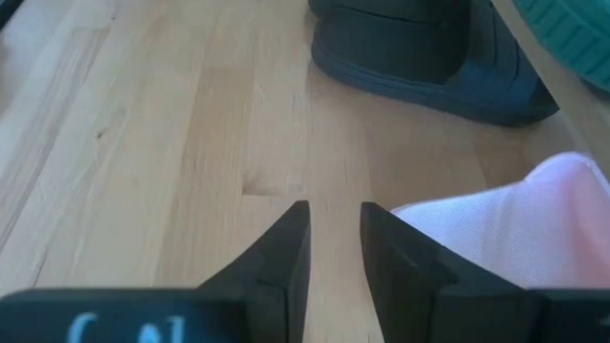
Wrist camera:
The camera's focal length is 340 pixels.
> Can you tell how far the pink slide at (519,228) is from the camera, in centimeters?
about 23.1 centimeters
> Tell me the distance from the camera to point (461,46). Report lengths in centimeters.
about 28.9 centimeters
> Compare the depth of point (390,338) and point (257,235). Which is farther?
point (257,235)
